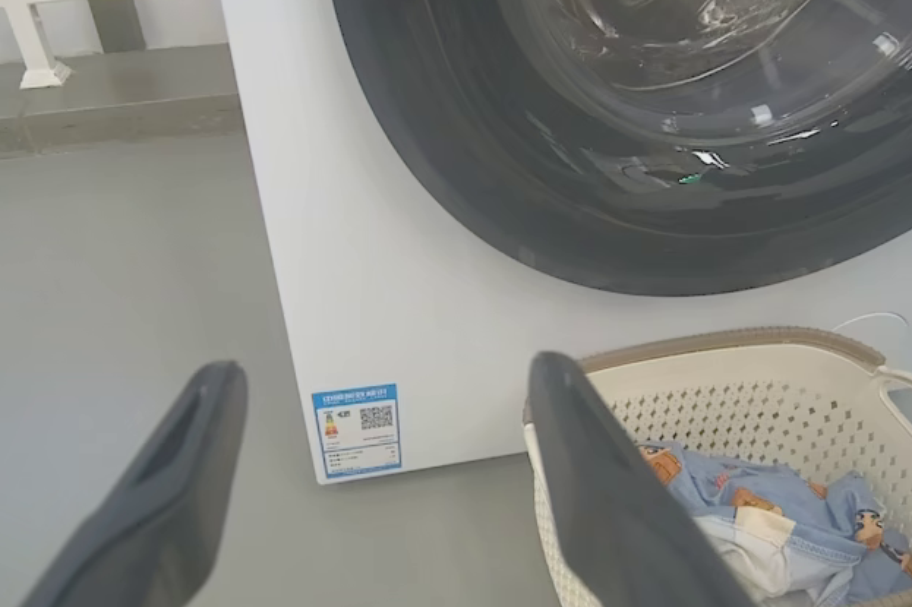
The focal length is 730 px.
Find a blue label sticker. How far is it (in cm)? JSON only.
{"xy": [357, 411], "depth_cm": 55.5}
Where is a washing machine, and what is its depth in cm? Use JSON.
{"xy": [690, 2], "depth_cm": 45.9}
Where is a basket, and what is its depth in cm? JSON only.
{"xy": [748, 394], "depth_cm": 57.9}
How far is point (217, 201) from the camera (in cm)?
101.5
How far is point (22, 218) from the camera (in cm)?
100.2
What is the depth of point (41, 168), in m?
1.120
